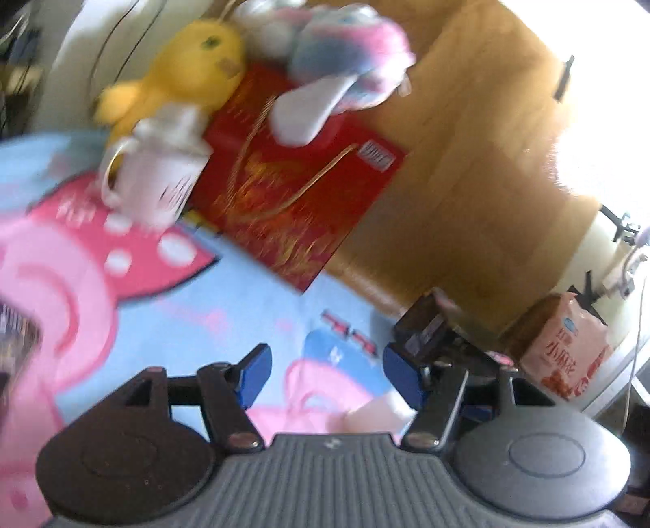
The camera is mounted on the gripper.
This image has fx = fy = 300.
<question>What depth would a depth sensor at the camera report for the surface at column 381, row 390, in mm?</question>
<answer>291mm</answer>
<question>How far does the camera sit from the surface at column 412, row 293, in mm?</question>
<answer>464mm</answer>
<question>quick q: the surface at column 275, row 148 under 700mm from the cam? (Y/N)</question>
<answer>Y</answer>
